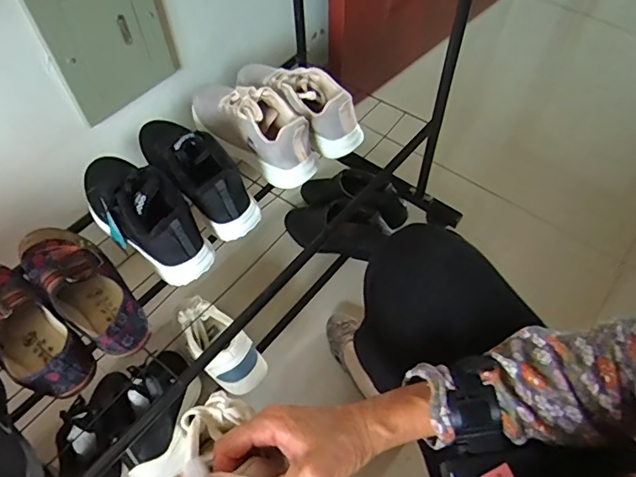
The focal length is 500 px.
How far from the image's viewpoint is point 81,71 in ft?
2.379

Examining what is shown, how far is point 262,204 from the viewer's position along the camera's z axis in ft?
2.560

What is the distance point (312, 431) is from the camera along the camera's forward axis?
354 millimetres

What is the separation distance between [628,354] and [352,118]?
1.722 feet

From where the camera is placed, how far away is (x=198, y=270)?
2.184 ft

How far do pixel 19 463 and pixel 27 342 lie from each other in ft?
0.509

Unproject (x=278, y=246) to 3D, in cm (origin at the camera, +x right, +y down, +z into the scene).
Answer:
(-8.7, 1.6, 108.2)

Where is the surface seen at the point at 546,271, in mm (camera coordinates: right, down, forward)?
(572, 82, 1241)

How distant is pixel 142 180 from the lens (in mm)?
636

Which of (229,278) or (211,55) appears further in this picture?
(229,278)

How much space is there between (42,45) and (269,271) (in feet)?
1.977

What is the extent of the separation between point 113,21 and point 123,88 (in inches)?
3.92

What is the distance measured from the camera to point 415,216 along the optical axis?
3.361 ft

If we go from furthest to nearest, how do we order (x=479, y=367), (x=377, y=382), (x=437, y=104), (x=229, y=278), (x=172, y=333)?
1. (x=229, y=278)
2. (x=172, y=333)
3. (x=437, y=104)
4. (x=377, y=382)
5. (x=479, y=367)

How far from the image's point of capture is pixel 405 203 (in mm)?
1016

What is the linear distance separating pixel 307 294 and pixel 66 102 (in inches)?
21.48

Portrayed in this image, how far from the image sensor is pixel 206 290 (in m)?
1.077

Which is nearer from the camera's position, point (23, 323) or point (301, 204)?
point (23, 323)

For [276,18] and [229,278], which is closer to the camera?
[276,18]

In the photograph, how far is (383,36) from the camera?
1.269 metres

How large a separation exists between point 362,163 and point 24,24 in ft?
2.161

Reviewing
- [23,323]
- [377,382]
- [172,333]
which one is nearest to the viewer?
[23,323]

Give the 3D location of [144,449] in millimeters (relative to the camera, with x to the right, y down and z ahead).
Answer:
(-235, 286, 671)
